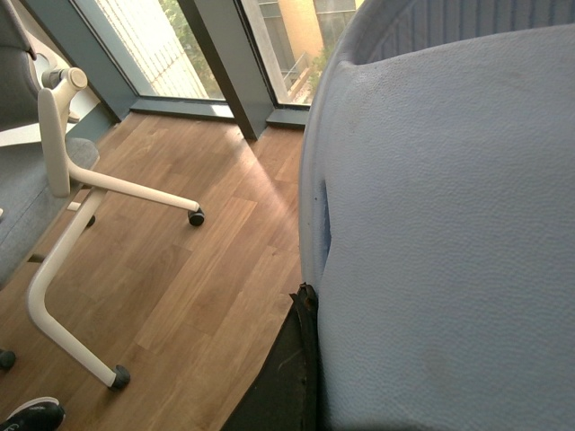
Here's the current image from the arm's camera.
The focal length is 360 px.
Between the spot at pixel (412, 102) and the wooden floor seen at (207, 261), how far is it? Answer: 97.2 cm
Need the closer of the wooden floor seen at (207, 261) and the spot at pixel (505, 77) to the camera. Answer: the spot at pixel (505, 77)
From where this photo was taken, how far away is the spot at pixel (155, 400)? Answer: 79.4 cm
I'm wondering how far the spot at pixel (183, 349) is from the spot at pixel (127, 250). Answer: 43.0 cm
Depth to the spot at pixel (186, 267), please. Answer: 101.4 cm
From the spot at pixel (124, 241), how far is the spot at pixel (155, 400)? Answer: 54.4 cm
